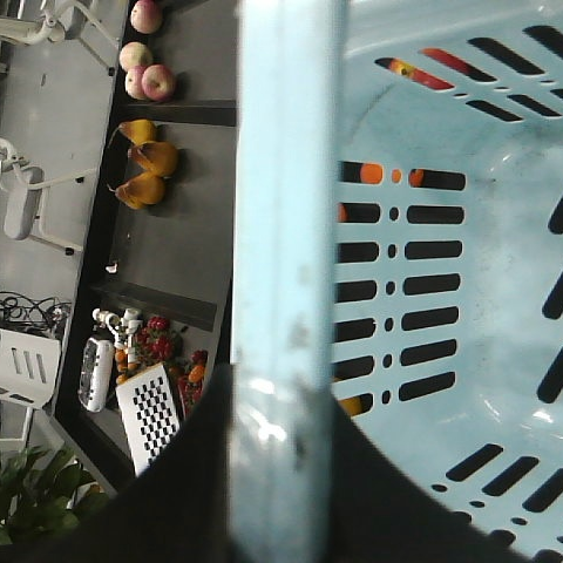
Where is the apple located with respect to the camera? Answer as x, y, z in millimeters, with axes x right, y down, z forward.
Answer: (-233, -389, 1294)
